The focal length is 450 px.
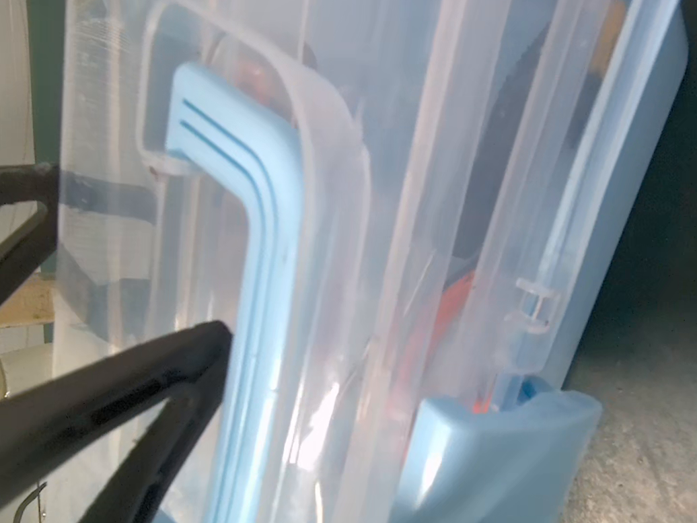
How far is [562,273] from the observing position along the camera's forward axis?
108 millimetres

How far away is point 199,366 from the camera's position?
0.115 m

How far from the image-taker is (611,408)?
15.5cm

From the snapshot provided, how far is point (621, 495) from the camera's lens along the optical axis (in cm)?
15.1

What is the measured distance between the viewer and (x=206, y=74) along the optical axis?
110 millimetres

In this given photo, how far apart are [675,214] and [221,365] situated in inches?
5.97

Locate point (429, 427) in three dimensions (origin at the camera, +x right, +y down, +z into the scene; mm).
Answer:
(16, 31, 87)

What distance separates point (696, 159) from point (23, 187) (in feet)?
0.729

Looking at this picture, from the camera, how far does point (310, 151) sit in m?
0.092

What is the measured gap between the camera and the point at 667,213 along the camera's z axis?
0.481 feet

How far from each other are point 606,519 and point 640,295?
0.081 metres

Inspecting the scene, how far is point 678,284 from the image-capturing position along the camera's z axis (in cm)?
14.3

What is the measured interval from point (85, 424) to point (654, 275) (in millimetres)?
171

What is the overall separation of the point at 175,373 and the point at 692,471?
16.6 centimetres

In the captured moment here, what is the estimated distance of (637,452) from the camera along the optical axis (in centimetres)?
14.8

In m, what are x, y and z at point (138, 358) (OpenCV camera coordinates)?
(-0.047, 0.021, 0.107)

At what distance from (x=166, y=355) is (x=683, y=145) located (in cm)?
16.8

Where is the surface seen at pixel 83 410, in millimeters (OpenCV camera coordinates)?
(-53, 28, 95)
